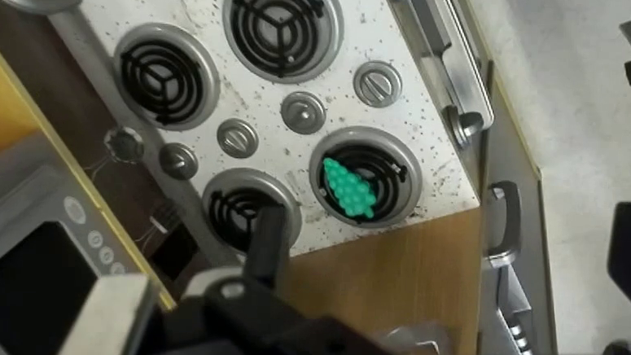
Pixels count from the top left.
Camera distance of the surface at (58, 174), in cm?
53.7 centimetres.
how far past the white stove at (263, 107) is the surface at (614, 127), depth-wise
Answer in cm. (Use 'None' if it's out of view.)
45.3 centimetres.
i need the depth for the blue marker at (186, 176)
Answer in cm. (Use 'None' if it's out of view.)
None
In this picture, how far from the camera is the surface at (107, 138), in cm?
76.4 centimetres.
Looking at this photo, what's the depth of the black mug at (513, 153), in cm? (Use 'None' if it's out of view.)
None
